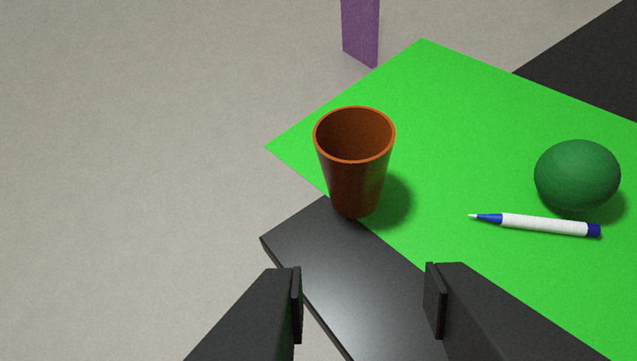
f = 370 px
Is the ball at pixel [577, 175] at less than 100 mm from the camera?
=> no
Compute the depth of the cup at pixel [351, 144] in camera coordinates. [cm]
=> The cup at pixel [351, 144] sits about 36.7 cm away.
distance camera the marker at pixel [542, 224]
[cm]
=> That's 34.0 cm.
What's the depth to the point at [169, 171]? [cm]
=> About 160.2 cm.
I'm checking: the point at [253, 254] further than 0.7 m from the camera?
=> yes
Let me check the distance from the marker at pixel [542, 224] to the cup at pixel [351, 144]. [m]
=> About 0.192 m, straight-line.
